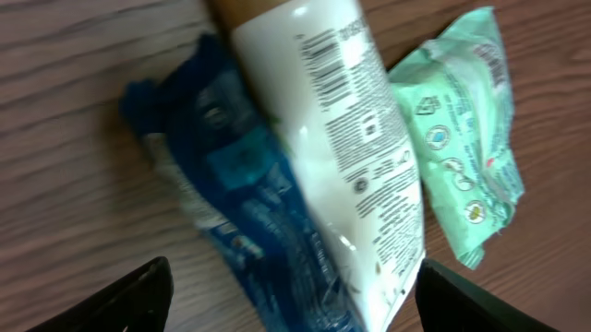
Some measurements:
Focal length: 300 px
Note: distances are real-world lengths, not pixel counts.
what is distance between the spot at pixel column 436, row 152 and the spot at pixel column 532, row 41 around 13.2 centimeters
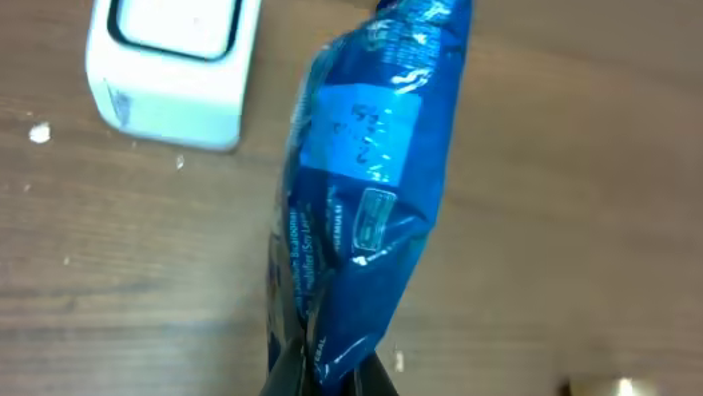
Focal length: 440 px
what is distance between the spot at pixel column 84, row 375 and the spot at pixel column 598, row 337 around 33.6 centimeters
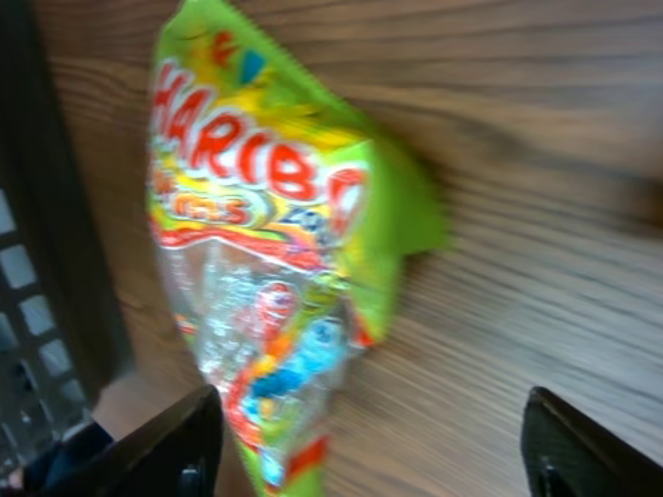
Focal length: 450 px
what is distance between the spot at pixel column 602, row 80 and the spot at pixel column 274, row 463 around 15.8 centimeters
